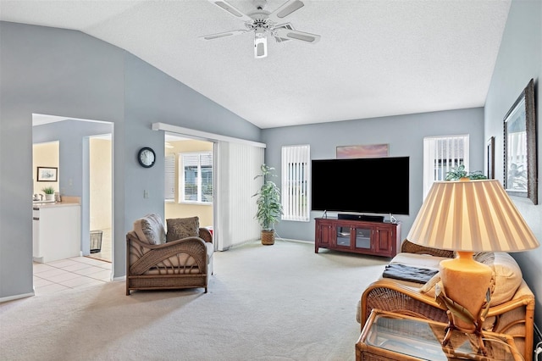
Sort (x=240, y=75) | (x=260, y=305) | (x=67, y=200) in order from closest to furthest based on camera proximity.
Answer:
(x=260, y=305)
(x=240, y=75)
(x=67, y=200)

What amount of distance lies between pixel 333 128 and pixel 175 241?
12.7 ft

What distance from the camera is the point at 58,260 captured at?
5.25 meters

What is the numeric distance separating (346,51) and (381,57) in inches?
17.5

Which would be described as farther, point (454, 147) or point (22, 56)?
point (454, 147)

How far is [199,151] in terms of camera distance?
7766mm

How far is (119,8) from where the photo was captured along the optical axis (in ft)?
11.3

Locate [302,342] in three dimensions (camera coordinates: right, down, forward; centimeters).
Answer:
(26, 134, 260)

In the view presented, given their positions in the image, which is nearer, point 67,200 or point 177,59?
point 177,59

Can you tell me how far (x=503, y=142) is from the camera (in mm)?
2881

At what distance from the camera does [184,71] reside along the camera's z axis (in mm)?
4844

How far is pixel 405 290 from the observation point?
197 centimetres

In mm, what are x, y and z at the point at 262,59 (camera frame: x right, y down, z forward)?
(-109, -1639, 4273)

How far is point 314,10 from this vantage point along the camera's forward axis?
319 centimetres

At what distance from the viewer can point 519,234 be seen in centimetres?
133

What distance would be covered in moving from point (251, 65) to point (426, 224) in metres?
3.64

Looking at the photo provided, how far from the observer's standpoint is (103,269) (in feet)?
15.6

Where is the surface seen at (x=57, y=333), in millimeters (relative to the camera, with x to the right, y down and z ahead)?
(-1864, 1333, 2744)

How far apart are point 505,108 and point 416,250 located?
1829 mm

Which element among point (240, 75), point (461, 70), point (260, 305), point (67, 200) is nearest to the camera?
point (260, 305)

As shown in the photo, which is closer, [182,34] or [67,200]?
[182,34]

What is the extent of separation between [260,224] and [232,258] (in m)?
1.71

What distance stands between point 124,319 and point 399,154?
4.88m
